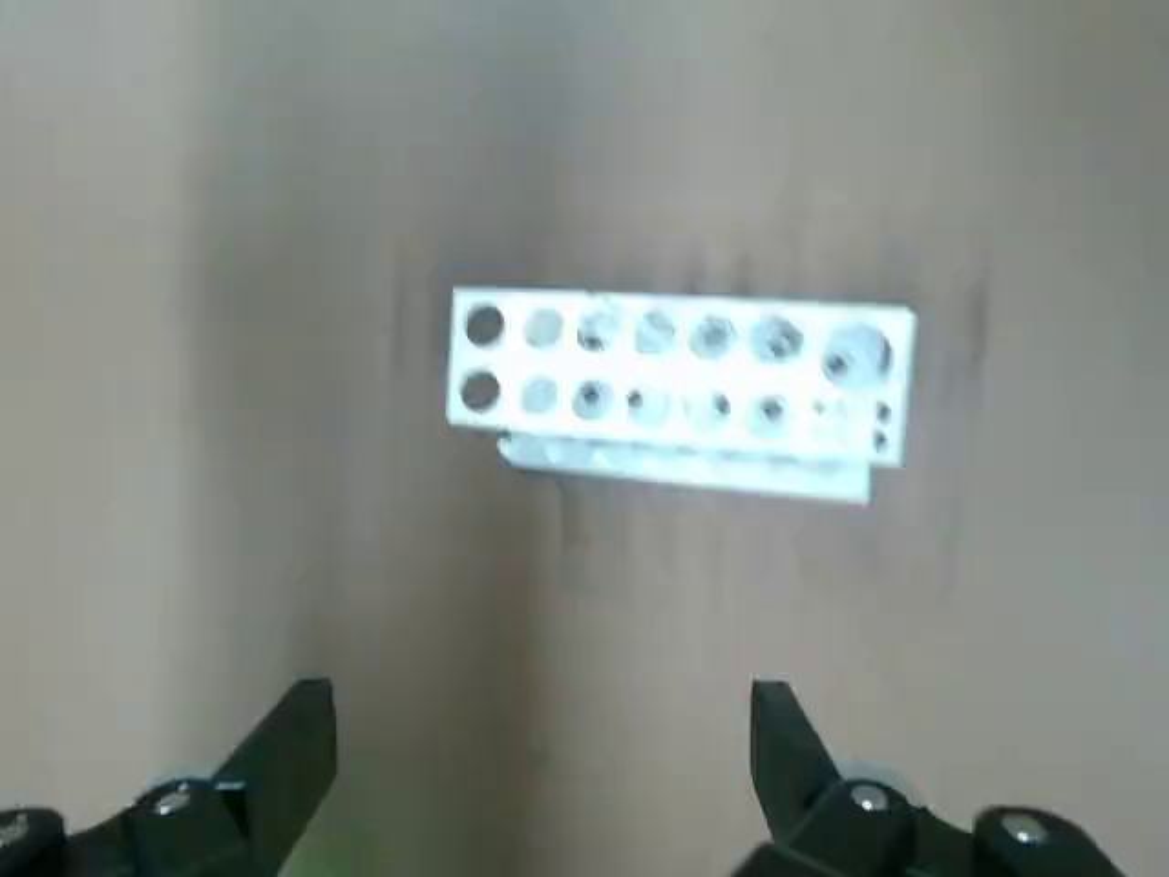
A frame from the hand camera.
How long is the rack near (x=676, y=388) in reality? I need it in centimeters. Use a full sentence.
Along its longest axis, the rack near (x=676, y=388) measures 22.2 cm.

